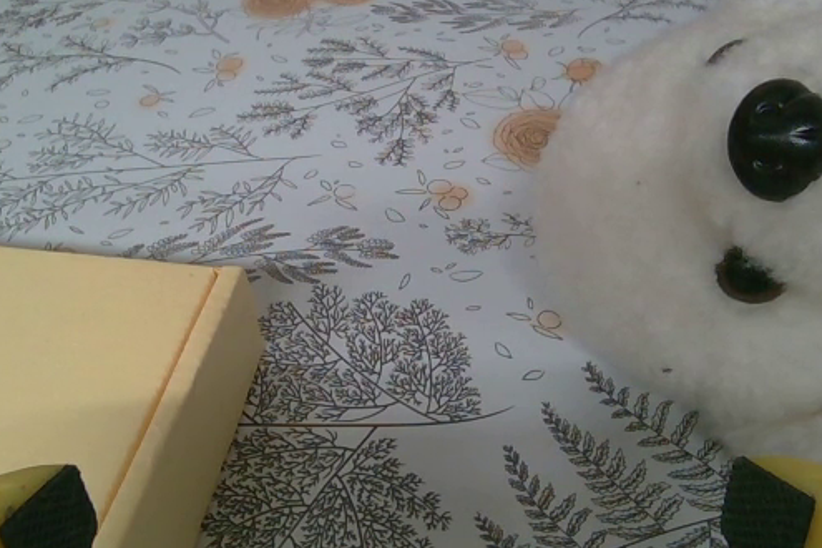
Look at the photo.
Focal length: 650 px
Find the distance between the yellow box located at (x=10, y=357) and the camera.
15.8 centimetres
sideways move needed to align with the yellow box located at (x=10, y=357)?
left by 9.7 centimetres
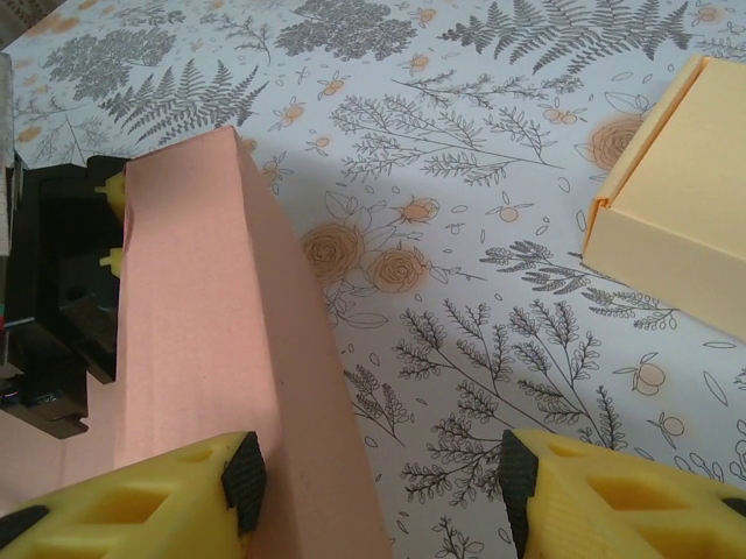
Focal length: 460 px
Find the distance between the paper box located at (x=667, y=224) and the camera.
16.7 centimetres
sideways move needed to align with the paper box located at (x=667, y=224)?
right by 10.8 centimetres
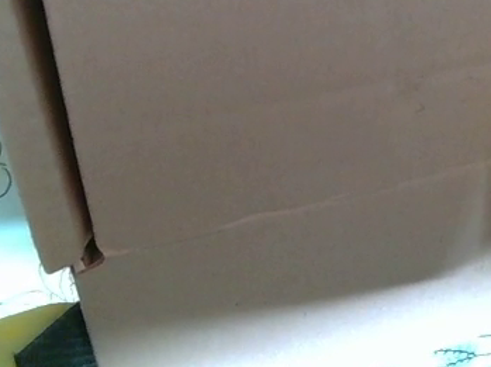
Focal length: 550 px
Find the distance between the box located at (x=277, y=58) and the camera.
7.9 centimetres
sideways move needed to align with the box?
left by 0.4 centimetres
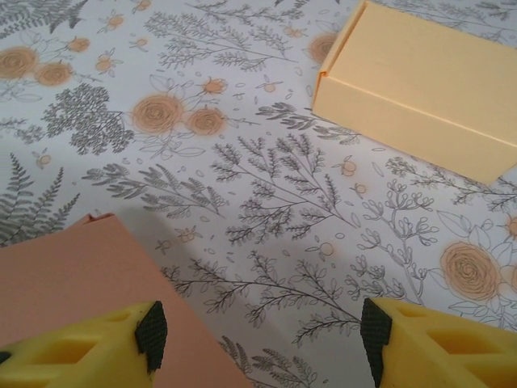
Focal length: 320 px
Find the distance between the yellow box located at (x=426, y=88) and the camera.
22.5 centimetres
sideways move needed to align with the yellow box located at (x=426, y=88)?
right by 11.9 centimetres
